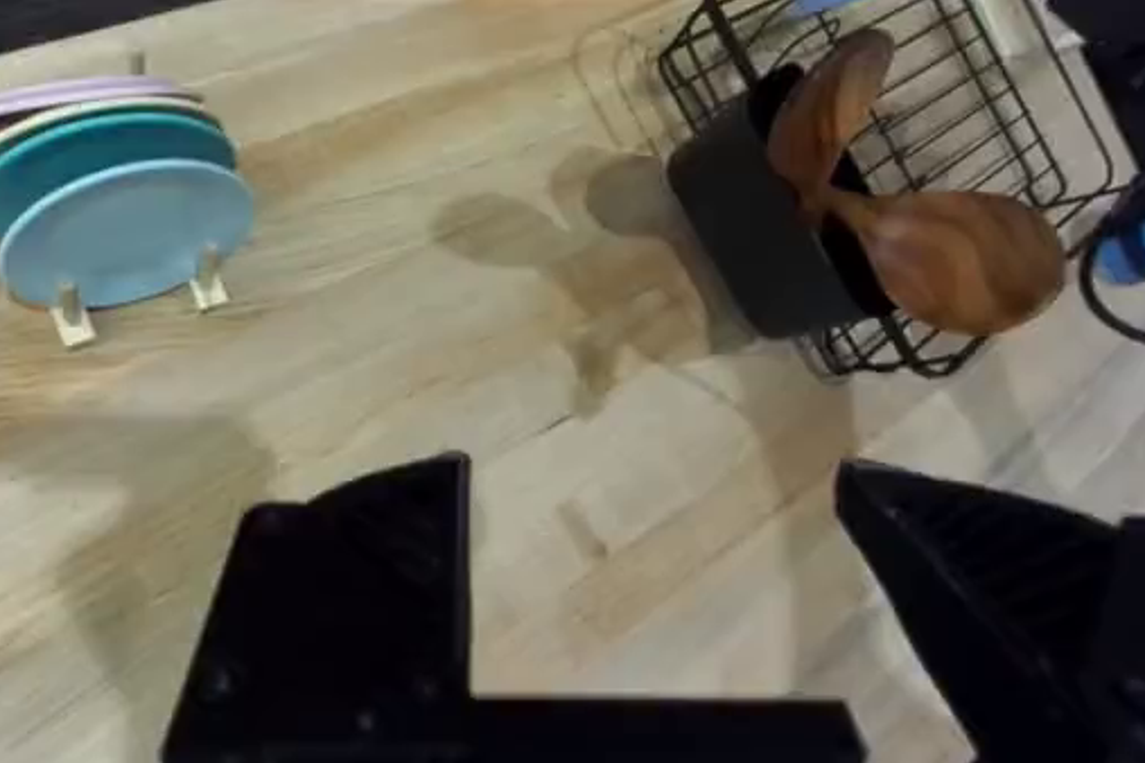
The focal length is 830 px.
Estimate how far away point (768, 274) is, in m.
0.51
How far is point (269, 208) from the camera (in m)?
0.47
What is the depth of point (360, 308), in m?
0.48
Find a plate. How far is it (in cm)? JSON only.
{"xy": [114, 238], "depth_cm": 36.5}
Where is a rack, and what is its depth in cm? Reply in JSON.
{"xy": [958, 136], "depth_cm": 71.6}
